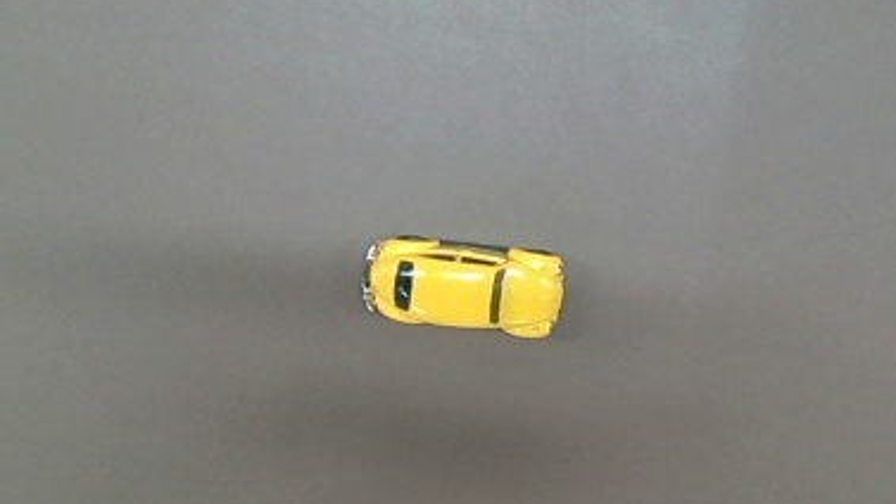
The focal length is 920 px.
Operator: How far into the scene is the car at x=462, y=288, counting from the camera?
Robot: Roughly 48.4 cm from the viewpoint.
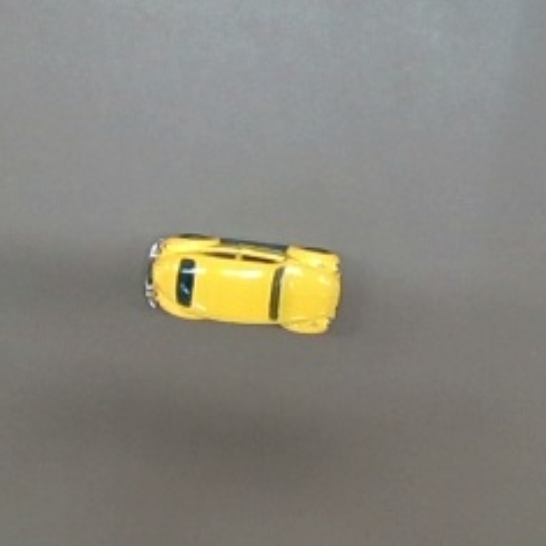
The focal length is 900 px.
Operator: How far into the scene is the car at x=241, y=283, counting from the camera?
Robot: Roughly 48.4 cm from the viewpoint.
